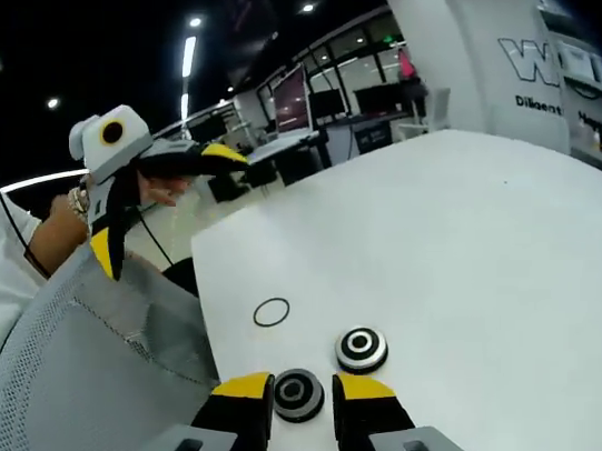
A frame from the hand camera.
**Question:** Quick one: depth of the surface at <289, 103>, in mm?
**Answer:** approx. 761 millimetres

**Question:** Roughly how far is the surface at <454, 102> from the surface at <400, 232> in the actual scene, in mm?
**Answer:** approx. 2067 millimetres

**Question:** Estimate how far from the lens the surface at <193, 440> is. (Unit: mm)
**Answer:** approx. 41 millimetres

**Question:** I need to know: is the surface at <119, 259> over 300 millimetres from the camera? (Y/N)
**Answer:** N

